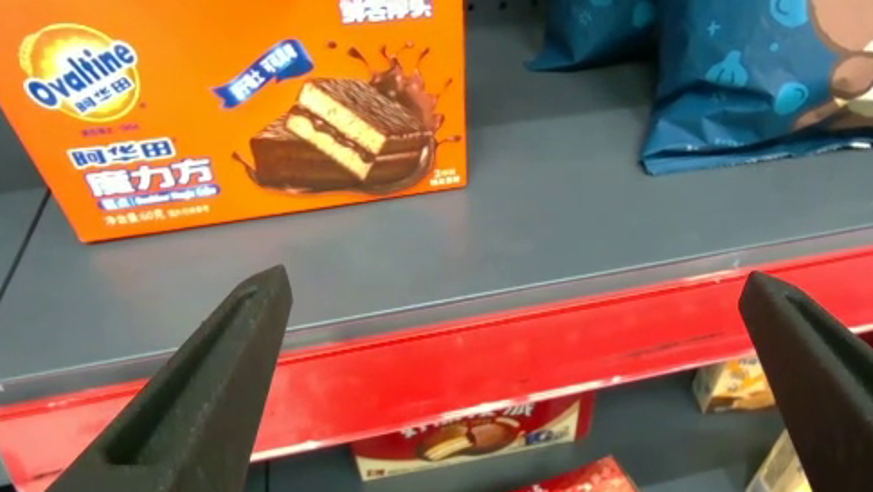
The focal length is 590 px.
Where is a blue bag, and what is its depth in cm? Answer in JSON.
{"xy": [814, 65], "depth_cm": 27.6}
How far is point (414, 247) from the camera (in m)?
0.259
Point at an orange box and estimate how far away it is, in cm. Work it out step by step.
Location: (215, 101)
Edges: (4, 111), (463, 111)
Span in pixels = 463 - 4 = 459 px
Physical span: about 18.0 cm
Distance = focal length * physical span / span in pixels = 590 * 18.0 / 459 = 23.1 cm
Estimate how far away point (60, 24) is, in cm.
20.7
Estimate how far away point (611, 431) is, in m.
0.689
